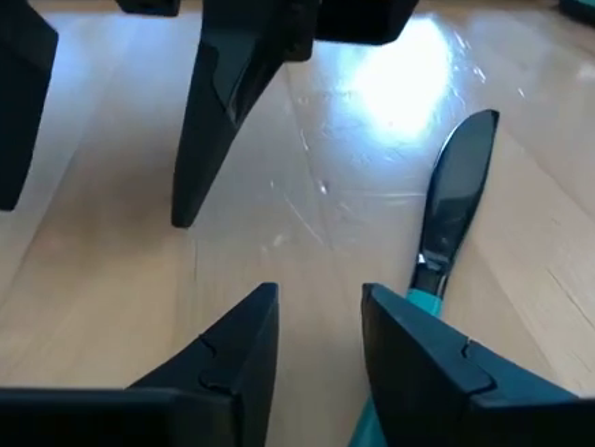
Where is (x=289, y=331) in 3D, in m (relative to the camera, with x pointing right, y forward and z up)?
(-0.002, 0.122, -0.030)

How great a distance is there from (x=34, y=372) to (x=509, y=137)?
0.21 meters

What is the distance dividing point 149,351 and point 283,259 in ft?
0.16

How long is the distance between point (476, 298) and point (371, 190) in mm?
57

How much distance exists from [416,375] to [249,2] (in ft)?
0.30

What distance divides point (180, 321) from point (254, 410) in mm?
59

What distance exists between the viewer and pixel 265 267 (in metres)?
0.14

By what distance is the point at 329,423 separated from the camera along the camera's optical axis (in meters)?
0.10

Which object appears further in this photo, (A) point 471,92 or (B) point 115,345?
(A) point 471,92

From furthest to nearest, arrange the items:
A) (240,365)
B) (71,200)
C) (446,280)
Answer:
(71,200)
(446,280)
(240,365)

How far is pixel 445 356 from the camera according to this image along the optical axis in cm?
7.0

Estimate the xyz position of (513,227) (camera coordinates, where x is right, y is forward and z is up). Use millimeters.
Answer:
(77, 160, -1)

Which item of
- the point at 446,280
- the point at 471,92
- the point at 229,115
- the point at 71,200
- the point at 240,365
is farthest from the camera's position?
the point at 471,92

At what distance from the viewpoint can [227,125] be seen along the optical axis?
0.11 meters

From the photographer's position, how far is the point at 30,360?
0.368 feet

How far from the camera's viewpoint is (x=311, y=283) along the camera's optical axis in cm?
13.6

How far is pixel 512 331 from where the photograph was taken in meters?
0.13

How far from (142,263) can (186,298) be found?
0.84 inches

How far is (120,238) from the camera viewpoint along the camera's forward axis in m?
0.15

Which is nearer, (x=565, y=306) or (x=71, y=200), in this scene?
(x=565, y=306)

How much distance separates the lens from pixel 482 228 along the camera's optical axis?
0.16 m

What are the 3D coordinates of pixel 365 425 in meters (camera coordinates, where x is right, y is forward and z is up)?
(0.015, 0.101, -0.046)

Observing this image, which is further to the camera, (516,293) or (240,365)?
(516,293)
